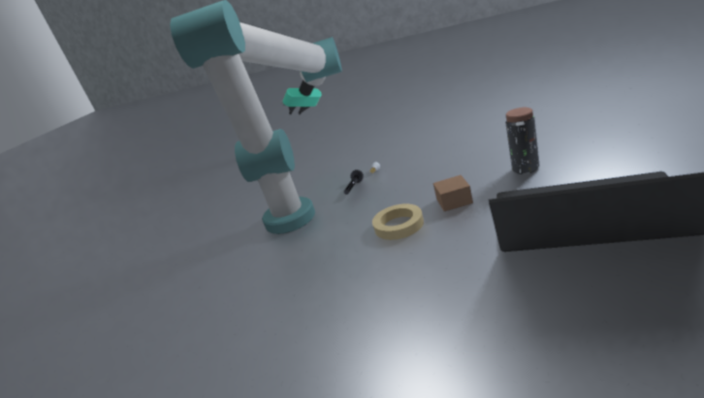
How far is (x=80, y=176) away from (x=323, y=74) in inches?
68.27

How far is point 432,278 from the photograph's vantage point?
84.8cm

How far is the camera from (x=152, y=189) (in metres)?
1.838

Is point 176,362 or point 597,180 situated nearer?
point 176,362

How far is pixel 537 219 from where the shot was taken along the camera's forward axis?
0.737m

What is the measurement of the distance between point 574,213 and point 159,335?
2.661ft

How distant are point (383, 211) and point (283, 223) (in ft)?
0.856

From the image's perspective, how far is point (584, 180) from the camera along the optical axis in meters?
1.001

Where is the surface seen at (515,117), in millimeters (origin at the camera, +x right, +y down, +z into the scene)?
(361, -180, 1034)

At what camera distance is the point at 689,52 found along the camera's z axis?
4.869 ft

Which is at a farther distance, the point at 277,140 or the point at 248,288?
the point at 277,140

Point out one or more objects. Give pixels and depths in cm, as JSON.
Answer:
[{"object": "laptop", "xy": [613, 209], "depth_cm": 69.8}, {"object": "jar", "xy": [522, 140], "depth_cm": 105.2}, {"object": "box", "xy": [453, 193], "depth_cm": 102.7}]

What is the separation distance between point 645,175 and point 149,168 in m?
1.964

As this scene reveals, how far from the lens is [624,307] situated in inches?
26.54

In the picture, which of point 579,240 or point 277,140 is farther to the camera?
point 277,140

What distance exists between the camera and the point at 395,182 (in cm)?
125.4

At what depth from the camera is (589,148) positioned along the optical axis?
3.673 feet

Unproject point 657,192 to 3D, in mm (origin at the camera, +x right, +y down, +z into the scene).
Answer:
(421, -9, 649)
